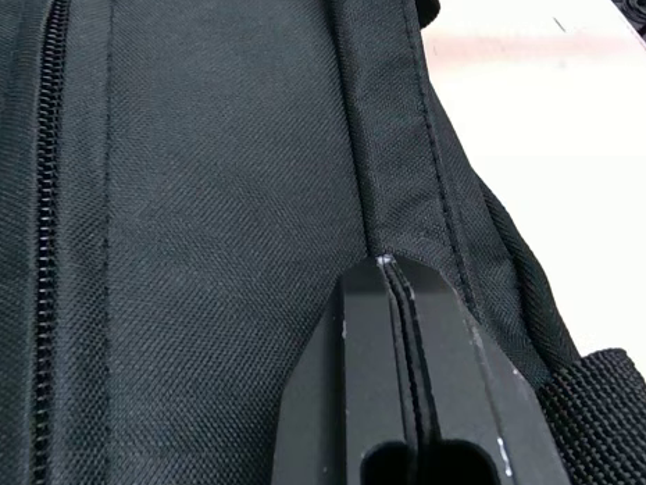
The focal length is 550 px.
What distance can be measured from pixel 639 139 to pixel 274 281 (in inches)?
6.43

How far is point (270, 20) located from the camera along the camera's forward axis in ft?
0.434

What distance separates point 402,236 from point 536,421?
1.85 inches

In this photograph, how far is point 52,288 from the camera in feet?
0.272

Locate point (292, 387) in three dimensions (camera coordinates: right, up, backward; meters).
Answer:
(-0.004, -0.017, -0.067)

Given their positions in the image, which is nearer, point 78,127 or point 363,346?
point 363,346

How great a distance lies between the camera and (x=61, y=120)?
10.1 centimetres

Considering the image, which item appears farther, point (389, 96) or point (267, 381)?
point (389, 96)

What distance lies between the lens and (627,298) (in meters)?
0.149

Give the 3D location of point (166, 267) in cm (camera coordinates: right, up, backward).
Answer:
(-2.6, -0.4, -9.1)

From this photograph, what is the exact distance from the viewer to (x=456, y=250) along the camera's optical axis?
103 mm

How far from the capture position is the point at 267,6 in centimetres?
13.6

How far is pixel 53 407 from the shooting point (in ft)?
0.244

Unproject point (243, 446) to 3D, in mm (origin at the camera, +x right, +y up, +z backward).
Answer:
(-11, -29, -79)

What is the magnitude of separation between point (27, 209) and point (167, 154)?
1.03 inches

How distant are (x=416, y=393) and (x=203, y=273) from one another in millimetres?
44

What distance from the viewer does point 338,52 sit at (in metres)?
0.129

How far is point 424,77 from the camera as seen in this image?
0.124m

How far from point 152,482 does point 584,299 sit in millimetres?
120

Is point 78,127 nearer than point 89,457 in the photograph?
No

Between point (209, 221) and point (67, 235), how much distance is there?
0.076ft
